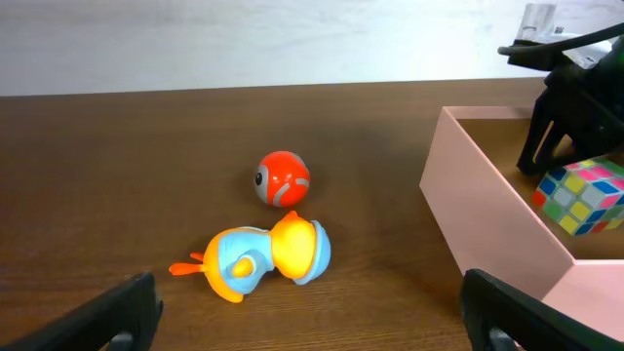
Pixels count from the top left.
Q1. Placing a thin print of this photo face up on a lightbox and looking down, which side would the colourful cube at 577,196 appear on: right or left?
A1. Right.

Q2. Sweeping a vertical line from the image's left edge toward its right, would it reach the colourful cube at 577,196 before the orange-and-blue duck toy at 248,250?
A2. No.

Q3. Would telling the robot to swing its gripper leftward in the camera frame send it toward it or away from it, with respect to the orange-and-blue duck toy at 248,250?
A3. Toward it.

Q4. If this image were a map with north pointing up, which of the colourful cube at 577,196 or the orange-and-blue duck toy at 248,250 would lie further north?
A4. The colourful cube.

